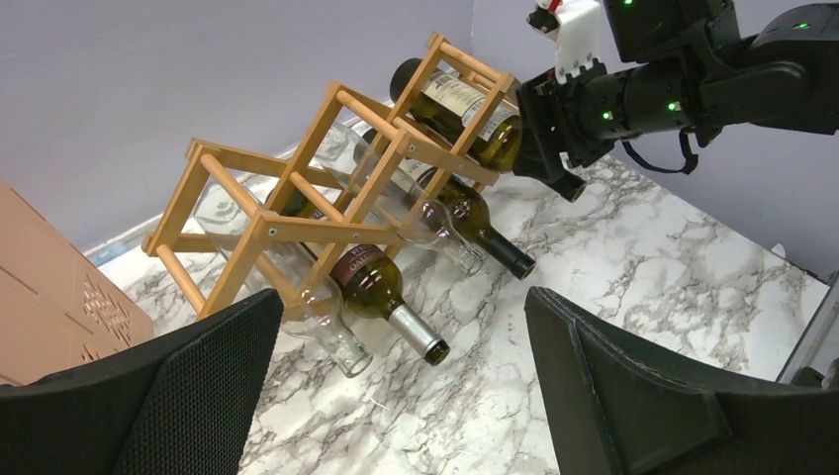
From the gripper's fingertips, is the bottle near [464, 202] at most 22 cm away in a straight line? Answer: No
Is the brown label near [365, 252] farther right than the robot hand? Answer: No
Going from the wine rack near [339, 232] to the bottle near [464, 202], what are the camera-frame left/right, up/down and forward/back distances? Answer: 13.0 cm right, then 3.9 cm up, then 11.4 cm forward
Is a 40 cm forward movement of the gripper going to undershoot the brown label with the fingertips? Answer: No
